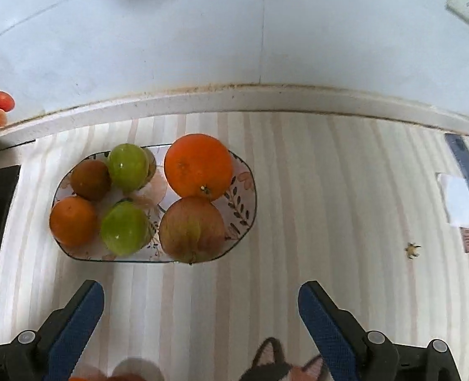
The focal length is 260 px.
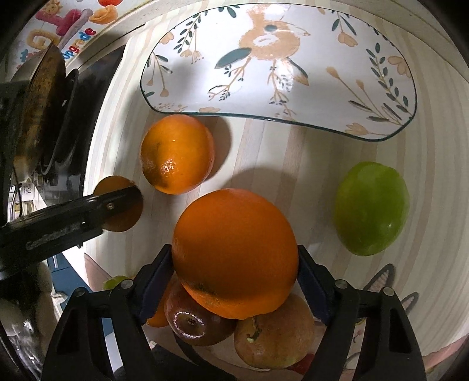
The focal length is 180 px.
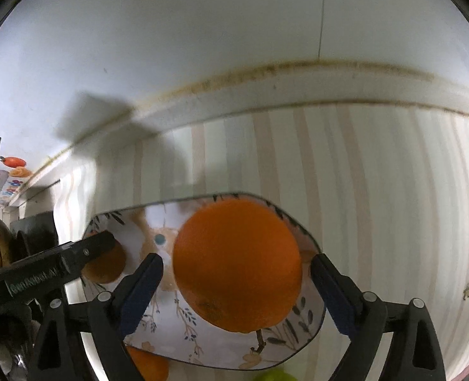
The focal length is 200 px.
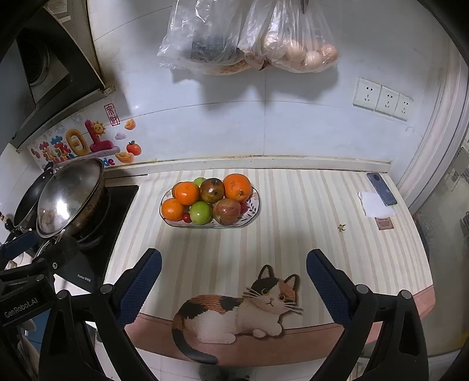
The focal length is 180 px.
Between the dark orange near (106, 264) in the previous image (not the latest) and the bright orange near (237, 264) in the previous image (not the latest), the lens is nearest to the bright orange.
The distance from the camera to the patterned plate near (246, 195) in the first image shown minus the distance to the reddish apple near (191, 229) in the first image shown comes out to 7.9 centimeters.
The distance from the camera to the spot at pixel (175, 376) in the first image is 23.0 centimeters.
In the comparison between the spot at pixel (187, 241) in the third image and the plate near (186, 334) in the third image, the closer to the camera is the spot at pixel (187, 241) in the third image.
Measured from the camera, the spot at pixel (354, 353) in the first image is 6.2 centimeters away.
